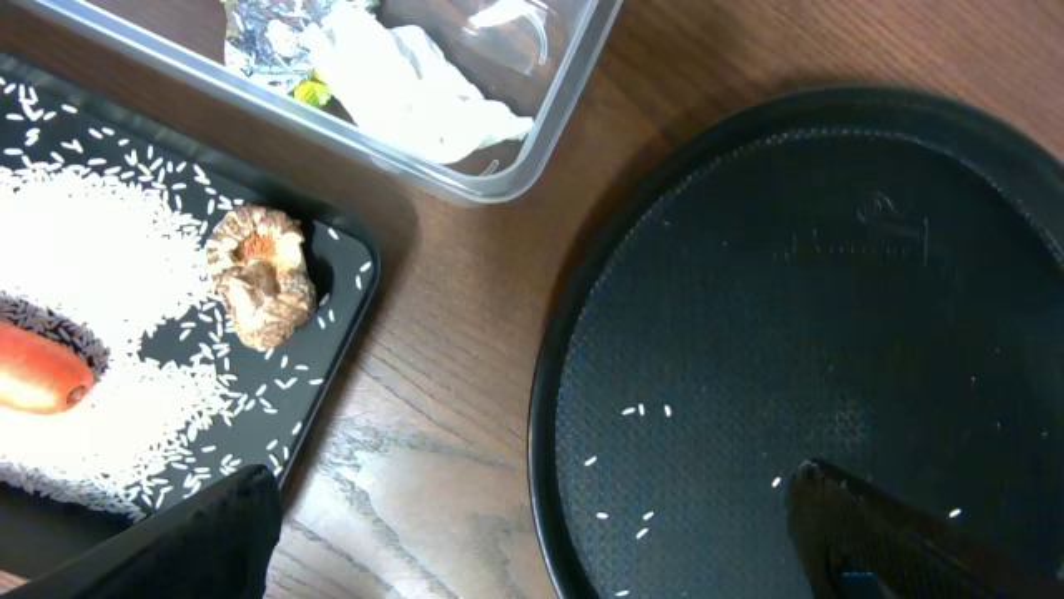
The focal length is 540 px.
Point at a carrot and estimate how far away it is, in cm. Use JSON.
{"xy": [45, 376], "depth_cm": 22.7}
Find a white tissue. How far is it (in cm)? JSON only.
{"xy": [419, 108], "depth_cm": 24.5}
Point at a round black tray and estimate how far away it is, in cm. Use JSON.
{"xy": [810, 310], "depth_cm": 29.1}
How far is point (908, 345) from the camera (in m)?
0.30
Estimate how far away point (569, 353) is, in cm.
27.4
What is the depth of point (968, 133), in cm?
29.5
